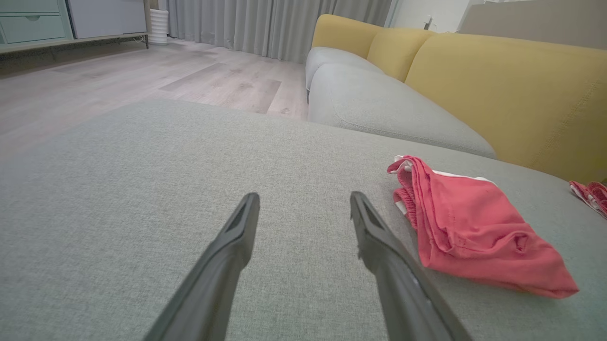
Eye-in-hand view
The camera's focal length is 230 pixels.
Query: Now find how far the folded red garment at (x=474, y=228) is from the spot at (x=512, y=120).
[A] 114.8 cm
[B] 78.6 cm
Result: [B]
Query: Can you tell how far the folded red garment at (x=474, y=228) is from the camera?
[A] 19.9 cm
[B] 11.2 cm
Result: [A]
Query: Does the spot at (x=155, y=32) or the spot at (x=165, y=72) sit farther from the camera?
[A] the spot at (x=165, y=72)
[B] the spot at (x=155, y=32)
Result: [B]
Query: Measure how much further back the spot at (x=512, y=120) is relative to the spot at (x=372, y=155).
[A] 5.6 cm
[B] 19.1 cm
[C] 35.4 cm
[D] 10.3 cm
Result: [C]
